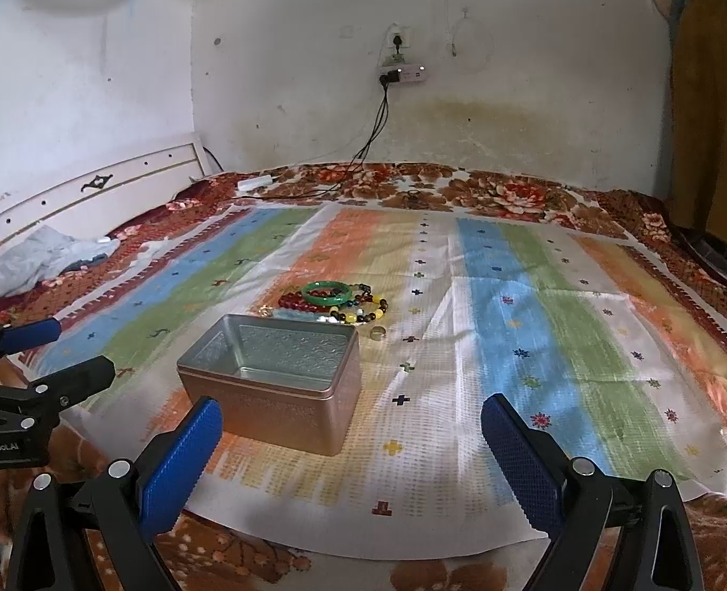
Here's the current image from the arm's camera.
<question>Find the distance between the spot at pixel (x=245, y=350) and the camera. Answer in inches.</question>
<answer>about 12.8in</answer>
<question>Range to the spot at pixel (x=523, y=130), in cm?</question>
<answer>about 99.7cm</answer>
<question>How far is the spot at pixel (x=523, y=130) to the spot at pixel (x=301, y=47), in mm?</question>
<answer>about 926mm</answer>
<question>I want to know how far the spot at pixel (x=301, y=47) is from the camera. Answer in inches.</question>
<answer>about 40.4in</answer>
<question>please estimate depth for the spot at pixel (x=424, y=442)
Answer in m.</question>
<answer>about 0.243m</answer>
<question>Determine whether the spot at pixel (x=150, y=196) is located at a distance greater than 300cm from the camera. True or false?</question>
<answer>false</answer>
